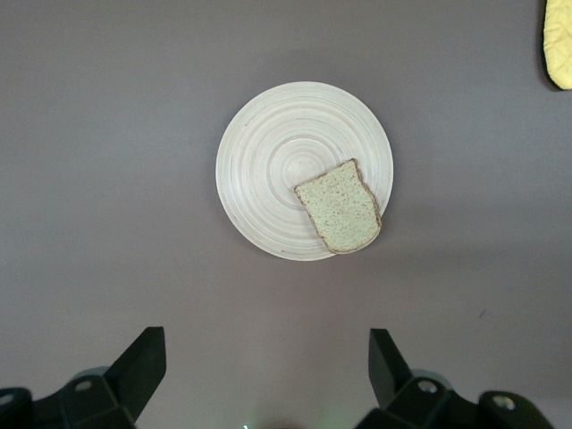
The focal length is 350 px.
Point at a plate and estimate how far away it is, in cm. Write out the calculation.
Position in the image: (298, 129)
Edge pixels: (235, 226), (370, 111)
Span in pixels = √((370 − 235)² + (226 − 111)²) = 177 px
Actual span ≈ 30.4 cm
Depth = focal length × actual span ÷ span in pixels = 350 × 30.4 ÷ 177 = 60.1 cm
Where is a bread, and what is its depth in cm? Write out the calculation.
Position in the image: (340, 206)
Edge pixels: (324, 173), (360, 248)
Span in pixels = √((360 − 324)² + (248 − 173)²) = 83 px
Actual span ≈ 14.0 cm
Depth = focal length × actual span ÷ span in pixels = 350 × 14.0 ÷ 83 = 59.0 cm
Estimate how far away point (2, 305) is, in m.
0.69
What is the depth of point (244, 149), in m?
0.60
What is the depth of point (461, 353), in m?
0.66
